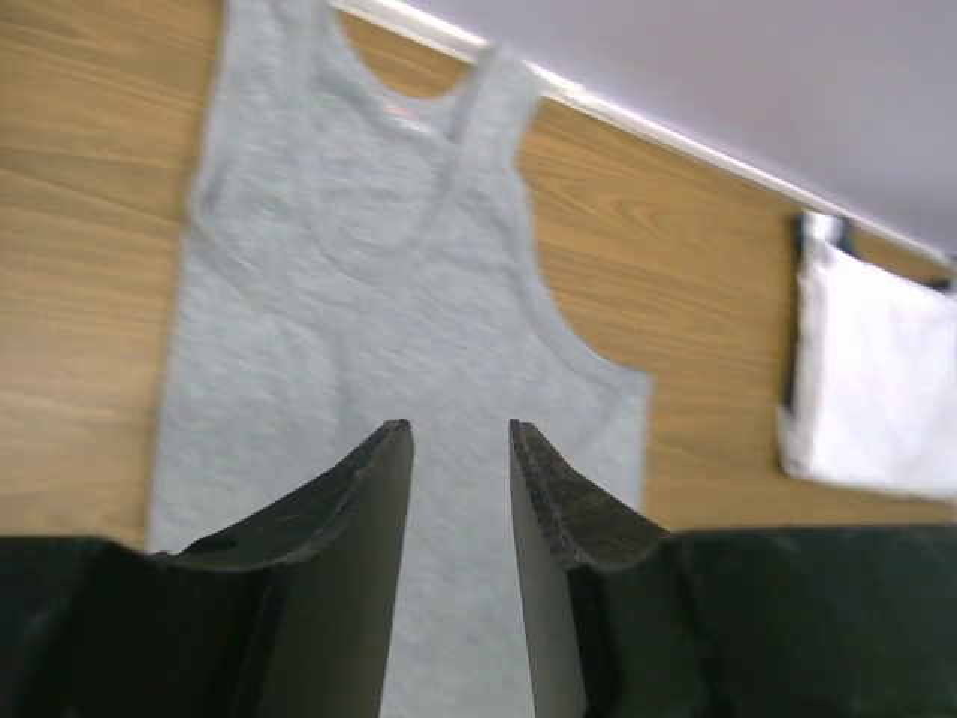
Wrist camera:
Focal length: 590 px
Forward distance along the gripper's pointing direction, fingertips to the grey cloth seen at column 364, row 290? Approximately 0.172 meters.
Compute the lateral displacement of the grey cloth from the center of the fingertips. 0.064 meters to the left.
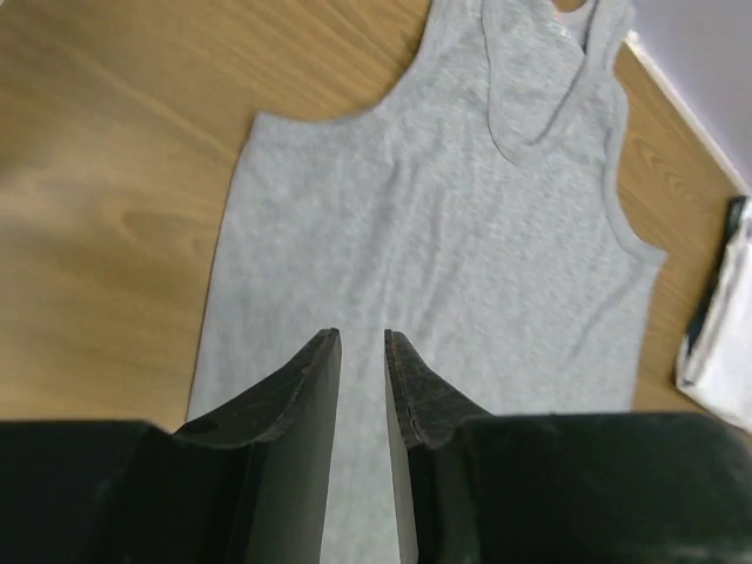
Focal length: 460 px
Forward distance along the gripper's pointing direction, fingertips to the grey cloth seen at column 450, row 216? Approximately 0.155 meters.
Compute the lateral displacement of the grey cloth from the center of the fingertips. 0.055 meters to the right.
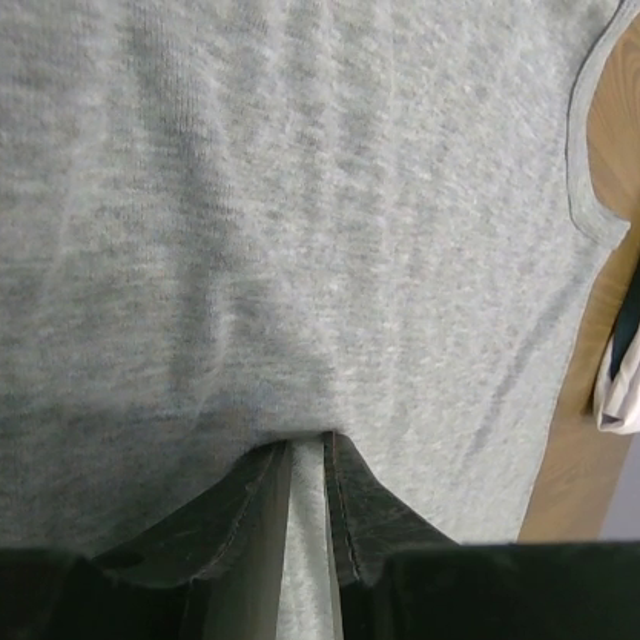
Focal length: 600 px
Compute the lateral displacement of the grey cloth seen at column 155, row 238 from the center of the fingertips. 0.024 meters to the left.
